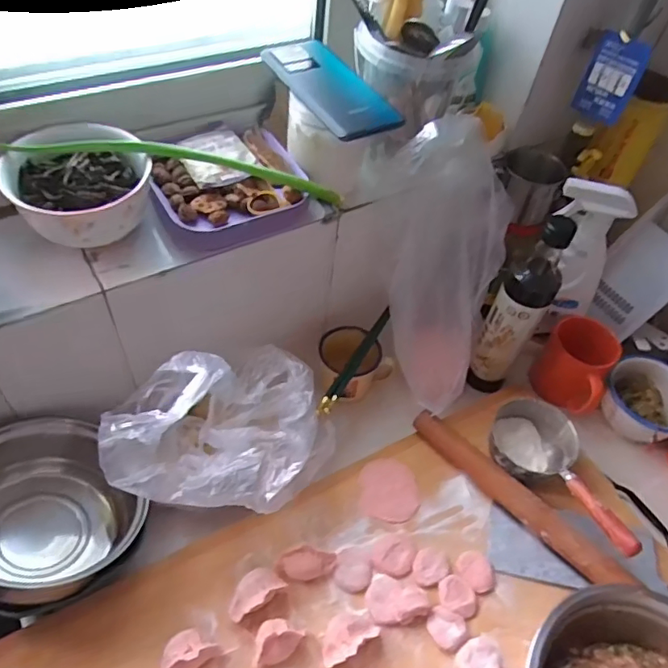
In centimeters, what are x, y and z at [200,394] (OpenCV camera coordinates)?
(-9.7, 4.4, 40.1)

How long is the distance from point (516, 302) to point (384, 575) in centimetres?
32.6

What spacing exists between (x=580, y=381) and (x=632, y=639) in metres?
0.284

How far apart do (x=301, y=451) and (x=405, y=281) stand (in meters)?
0.247

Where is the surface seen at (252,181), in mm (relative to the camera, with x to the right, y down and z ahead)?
(-82, -154, 558)

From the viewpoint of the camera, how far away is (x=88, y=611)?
1.711ft

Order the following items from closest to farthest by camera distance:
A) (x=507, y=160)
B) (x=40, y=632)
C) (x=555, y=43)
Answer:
1. (x=40, y=632)
2. (x=555, y=43)
3. (x=507, y=160)

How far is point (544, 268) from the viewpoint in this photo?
597 millimetres

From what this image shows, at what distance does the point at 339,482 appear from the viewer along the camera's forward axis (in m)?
0.630

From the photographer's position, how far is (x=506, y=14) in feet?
2.125

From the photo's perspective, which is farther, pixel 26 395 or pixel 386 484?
pixel 386 484

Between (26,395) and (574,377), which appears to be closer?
(26,395)

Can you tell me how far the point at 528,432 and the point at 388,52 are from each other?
45.4 centimetres

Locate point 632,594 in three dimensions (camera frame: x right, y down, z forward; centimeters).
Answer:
(27.1, 23.7, 50.0)

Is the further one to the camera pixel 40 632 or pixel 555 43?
pixel 555 43

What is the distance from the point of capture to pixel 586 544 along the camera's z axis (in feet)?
1.840

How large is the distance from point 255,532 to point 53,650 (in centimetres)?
20.3

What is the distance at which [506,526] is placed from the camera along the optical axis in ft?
1.980

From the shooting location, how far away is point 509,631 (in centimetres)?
53.7

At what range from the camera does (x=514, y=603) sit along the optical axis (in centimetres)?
55.9

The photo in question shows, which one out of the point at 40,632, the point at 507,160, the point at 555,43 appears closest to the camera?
the point at 40,632

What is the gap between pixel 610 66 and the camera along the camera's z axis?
1.957 ft

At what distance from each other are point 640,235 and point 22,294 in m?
0.757
